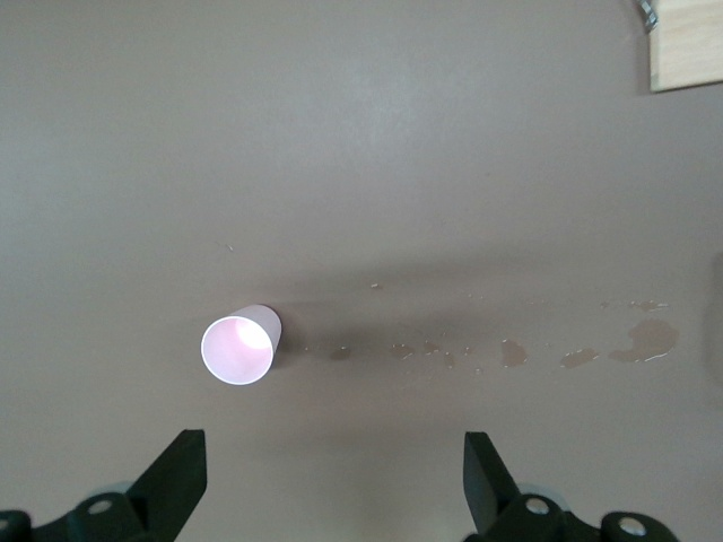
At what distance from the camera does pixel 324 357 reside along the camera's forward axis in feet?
1.78

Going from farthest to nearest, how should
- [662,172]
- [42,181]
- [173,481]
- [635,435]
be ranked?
[635,435]
[42,181]
[662,172]
[173,481]

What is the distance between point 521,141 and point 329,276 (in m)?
0.26

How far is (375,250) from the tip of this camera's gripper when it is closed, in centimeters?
35.9

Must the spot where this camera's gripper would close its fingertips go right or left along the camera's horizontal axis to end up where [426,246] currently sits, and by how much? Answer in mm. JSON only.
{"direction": "right", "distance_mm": 81}

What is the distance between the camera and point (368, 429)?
0.56 m

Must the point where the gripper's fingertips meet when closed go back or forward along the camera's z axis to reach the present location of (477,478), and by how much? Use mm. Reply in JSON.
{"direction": "back", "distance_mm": 33}

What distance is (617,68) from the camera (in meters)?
0.46

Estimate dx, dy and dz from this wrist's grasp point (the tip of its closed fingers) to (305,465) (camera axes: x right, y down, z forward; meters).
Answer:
(-0.068, 0.189, 0.412)

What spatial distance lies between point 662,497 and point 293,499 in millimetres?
483

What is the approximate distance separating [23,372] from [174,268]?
10.14 inches

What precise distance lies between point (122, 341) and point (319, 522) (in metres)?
0.35

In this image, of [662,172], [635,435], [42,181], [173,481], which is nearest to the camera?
[173,481]

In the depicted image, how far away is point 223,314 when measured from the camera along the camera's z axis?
0.54m

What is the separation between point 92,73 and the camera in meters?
0.48

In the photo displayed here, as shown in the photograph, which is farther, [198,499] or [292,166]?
[292,166]

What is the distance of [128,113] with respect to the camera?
0.49 metres

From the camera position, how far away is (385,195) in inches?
19.54

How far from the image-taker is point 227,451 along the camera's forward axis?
0.58 meters

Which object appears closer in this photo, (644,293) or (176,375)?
(644,293)

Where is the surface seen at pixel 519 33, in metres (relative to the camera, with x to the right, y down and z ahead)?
(0.161, -0.253, 0.453)

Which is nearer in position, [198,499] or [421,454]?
[198,499]

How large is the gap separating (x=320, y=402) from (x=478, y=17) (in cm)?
47.6

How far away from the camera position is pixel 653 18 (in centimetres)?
43.8

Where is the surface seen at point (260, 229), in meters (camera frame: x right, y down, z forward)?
(-0.122, -0.054, 0.512)

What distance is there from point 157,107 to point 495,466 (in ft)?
1.68

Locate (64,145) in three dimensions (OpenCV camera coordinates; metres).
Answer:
(-0.346, -0.151, 0.500)
